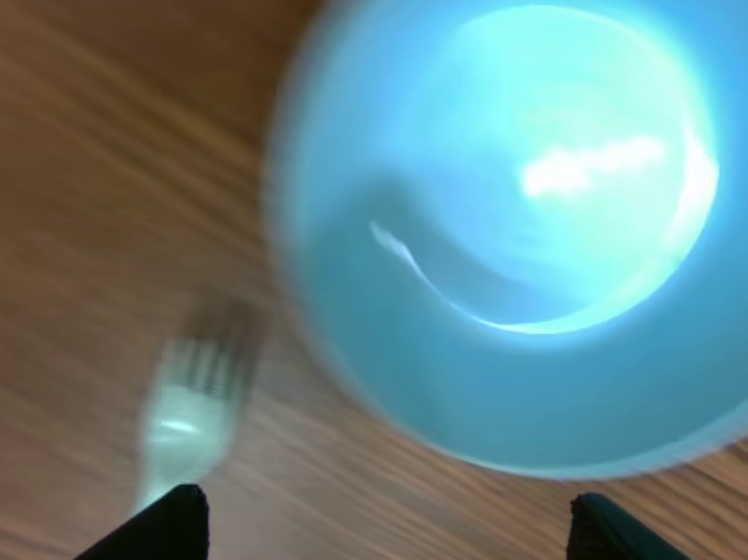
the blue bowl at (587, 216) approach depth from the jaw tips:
8.3 centimetres
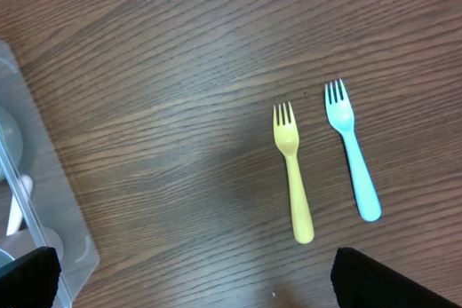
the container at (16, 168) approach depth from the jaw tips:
15.9 centimetres
